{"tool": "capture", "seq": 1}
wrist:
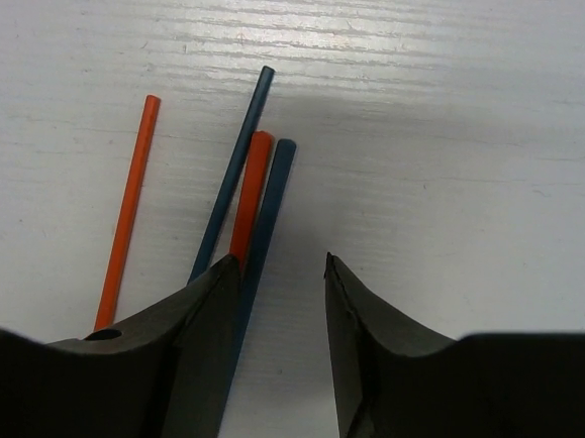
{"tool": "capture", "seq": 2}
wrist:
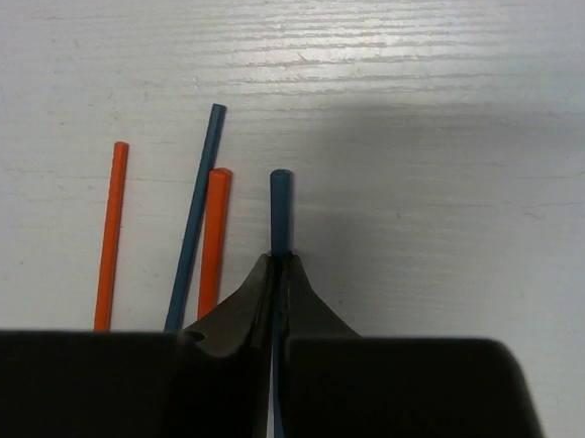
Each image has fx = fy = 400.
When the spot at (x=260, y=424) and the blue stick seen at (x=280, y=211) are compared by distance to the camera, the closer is the spot at (x=260, y=424).
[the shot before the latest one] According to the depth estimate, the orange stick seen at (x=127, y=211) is 15 cm from the camera.
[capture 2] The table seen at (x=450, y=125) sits 13 cm from the camera.
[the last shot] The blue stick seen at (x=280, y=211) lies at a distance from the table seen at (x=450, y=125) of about 6 cm.
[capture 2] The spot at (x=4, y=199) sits 16 cm from the camera.
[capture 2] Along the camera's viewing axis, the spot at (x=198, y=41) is 13 cm out.
